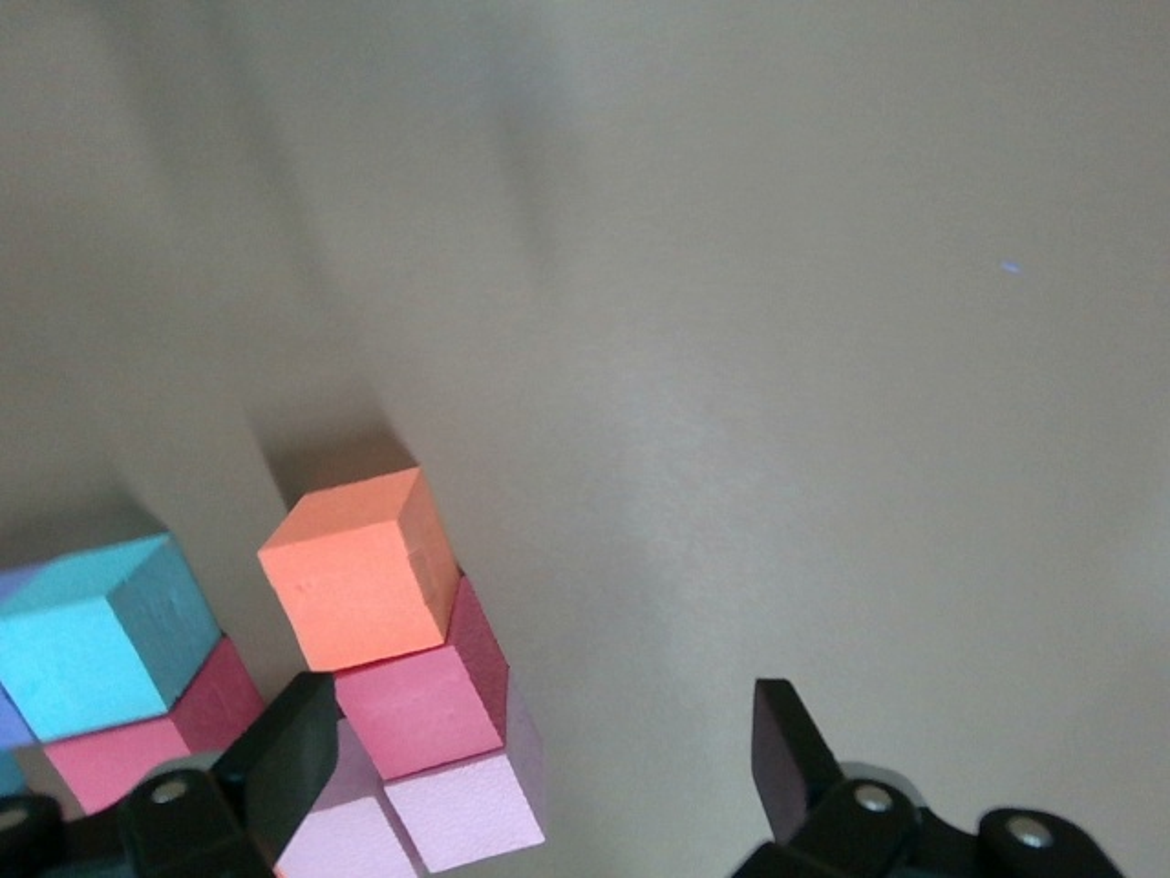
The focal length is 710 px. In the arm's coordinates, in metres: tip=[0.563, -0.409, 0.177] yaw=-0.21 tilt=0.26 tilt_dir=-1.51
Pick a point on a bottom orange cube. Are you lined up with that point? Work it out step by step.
Bottom orange cube: pixel (355, 566)
Where the gripper would land: (540, 452)
Gap right in the image ≈ -0.076 m
Gap up in the image ≈ -0.023 m
Image right, in the arm's axes = (cos(yaw), sin(yaw)) = (cos(-0.21), sin(-0.21)) = (0.978, -0.208)
Image up, in the arm's axes = (-sin(yaw), cos(yaw)) = (0.208, 0.978)
Move = gap right * image right + gap up * image up = -0.076 * (0.978, -0.208) + (-0.023) * (0.208, 0.978) = (-0.079, -0.007) m
New position = tip + move = (0.563, -0.409) + (-0.079, -0.007) = (0.484, -0.416) m
Length of the move = sqrt((-0.079)^2 + (-0.007)^2) = 0.079 m
Lined up (within 0.02 m)? 0.079 >= 0.02, so no
